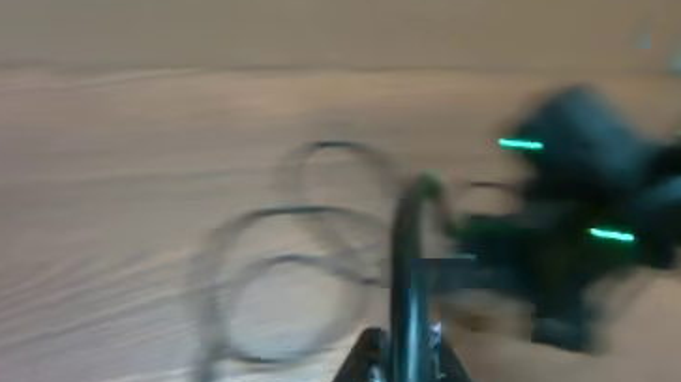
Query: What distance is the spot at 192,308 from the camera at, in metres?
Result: ~0.579 metres.
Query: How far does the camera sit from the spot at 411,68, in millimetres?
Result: ~865 millimetres.
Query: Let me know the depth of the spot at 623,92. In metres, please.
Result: ~0.966 metres.
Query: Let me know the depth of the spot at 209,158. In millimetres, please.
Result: ~686 millimetres.
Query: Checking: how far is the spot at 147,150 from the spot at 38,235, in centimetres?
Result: ~13.6 centimetres.
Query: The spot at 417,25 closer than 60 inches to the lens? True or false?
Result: True.
